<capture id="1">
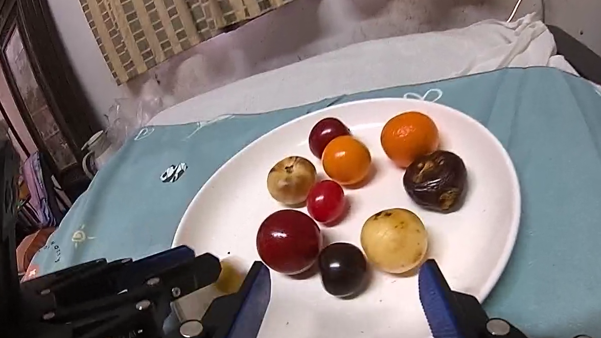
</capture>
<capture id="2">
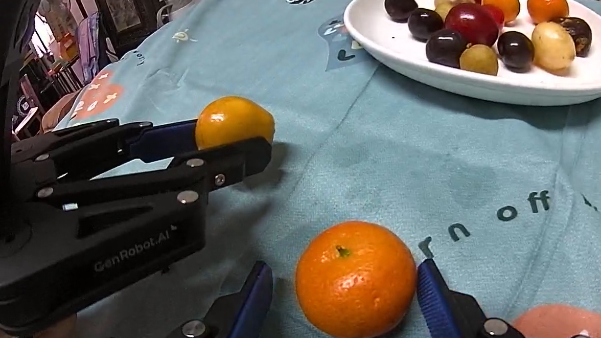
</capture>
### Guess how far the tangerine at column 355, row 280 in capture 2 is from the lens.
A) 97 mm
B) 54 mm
A

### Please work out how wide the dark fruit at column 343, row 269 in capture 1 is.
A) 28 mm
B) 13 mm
A

